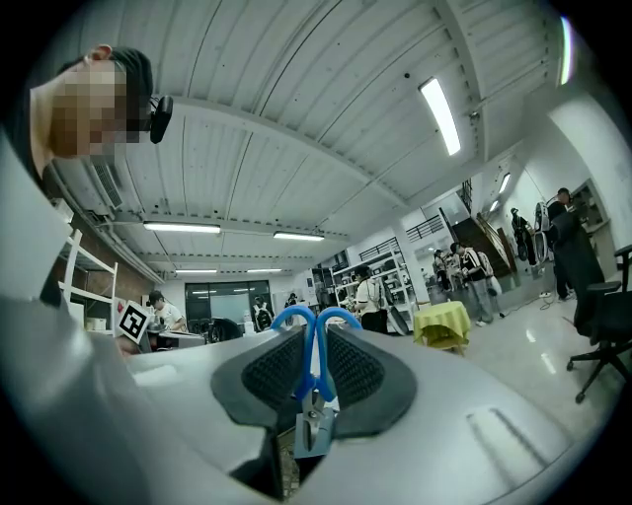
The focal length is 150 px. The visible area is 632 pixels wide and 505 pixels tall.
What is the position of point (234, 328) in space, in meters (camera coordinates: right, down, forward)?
(-0.450, 0.430, 0.717)

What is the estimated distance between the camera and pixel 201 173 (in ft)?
5.02

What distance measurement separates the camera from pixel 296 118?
125.1 cm

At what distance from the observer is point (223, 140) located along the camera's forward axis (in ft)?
4.12

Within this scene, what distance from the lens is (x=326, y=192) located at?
8.208ft

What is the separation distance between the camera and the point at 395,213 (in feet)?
11.23

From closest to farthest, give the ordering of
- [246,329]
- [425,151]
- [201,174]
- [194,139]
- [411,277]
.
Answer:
[194,139], [201,174], [425,151], [411,277], [246,329]

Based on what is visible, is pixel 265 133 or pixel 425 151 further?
pixel 425 151

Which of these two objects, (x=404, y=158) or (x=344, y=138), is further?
(x=404, y=158)

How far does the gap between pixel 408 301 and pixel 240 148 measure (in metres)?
3.69

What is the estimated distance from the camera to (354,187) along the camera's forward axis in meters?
2.50

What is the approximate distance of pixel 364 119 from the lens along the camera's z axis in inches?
53.05

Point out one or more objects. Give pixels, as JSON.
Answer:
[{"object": "scissors", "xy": [315, 347]}]

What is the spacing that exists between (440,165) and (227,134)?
11.334 feet

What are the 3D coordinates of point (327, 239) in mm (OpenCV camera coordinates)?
(328, -349, 3980)

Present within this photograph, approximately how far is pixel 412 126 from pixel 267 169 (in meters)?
2.04

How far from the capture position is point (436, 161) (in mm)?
1986

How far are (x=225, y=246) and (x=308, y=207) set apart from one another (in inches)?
91.10
